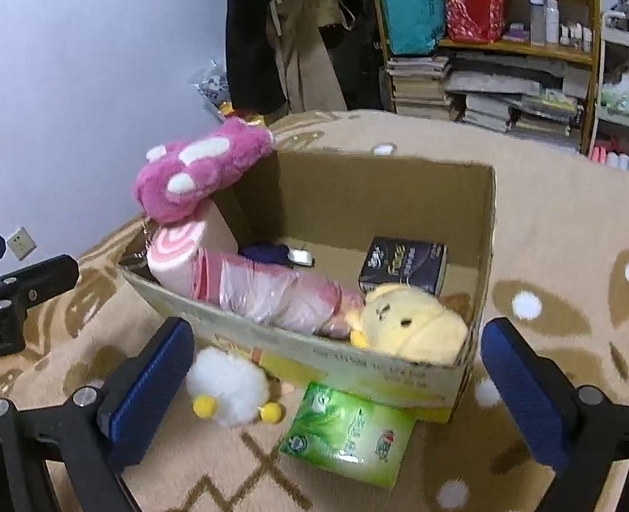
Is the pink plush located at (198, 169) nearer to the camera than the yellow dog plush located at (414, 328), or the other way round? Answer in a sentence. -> The yellow dog plush located at (414, 328) and the pink plush located at (198, 169) differ in depth, and the closer of them is the yellow dog plush.
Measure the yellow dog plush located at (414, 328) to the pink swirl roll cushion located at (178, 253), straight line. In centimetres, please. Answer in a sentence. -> Between the yellow dog plush located at (414, 328) and the pink swirl roll cushion located at (178, 253), the distance is 15.8 cm.
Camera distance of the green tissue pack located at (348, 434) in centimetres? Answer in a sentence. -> Judging by eye, the green tissue pack located at (348, 434) is 19.9 cm from the camera.
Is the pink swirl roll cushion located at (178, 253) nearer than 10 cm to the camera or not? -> No
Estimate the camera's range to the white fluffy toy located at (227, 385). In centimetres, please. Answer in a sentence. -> The scene depth at the white fluffy toy located at (227, 385) is 22.6 cm.
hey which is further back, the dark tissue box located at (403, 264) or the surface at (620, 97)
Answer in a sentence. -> Between the dark tissue box located at (403, 264) and the surface at (620, 97), the greater distance from the camera belongs to the surface at (620, 97).
